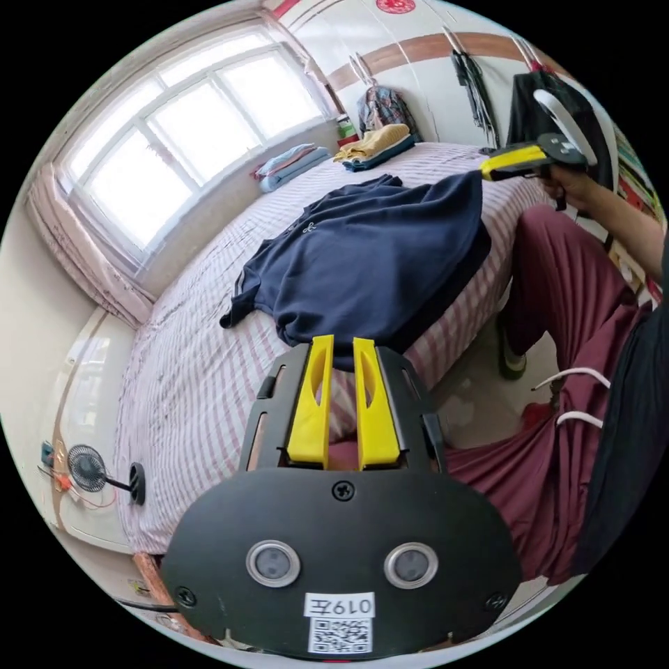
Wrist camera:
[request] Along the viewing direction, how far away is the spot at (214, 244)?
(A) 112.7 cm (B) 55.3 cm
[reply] A
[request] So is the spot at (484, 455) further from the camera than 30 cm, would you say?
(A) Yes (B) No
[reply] B
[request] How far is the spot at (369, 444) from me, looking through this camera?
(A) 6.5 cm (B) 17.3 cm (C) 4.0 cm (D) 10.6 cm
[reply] A
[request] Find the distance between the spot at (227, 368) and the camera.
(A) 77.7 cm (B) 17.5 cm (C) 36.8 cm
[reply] C
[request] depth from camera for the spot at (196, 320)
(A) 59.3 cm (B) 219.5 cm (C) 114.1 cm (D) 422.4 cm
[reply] A
